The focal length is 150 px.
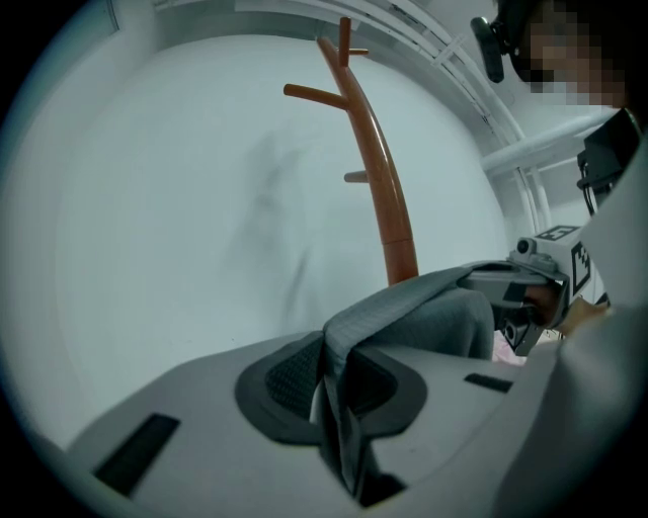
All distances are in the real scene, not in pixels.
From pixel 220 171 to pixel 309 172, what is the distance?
0.205m

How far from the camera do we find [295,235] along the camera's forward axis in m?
0.321

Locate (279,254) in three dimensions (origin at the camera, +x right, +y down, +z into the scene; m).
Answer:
(-0.092, -0.009, 0.309)

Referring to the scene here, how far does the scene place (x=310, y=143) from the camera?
0.344 m

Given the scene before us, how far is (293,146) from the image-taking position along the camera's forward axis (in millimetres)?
329

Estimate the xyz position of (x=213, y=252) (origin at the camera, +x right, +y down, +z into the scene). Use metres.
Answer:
(-0.222, -0.013, 0.265)

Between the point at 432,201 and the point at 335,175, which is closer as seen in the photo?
the point at 335,175

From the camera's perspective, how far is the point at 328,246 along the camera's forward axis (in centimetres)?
34.6

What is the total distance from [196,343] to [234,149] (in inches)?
17.37

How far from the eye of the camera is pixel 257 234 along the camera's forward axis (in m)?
0.295

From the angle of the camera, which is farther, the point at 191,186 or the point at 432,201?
the point at 432,201

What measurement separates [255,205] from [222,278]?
0.165 meters

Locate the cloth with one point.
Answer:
(424, 315)

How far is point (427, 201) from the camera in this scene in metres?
0.478

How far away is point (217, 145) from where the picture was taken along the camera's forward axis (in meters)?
0.264

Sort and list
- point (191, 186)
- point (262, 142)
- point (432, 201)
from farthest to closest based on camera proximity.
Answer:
point (432, 201) > point (262, 142) > point (191, 186)

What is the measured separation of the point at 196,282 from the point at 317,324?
270 mm

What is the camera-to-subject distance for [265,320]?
0.292 meters
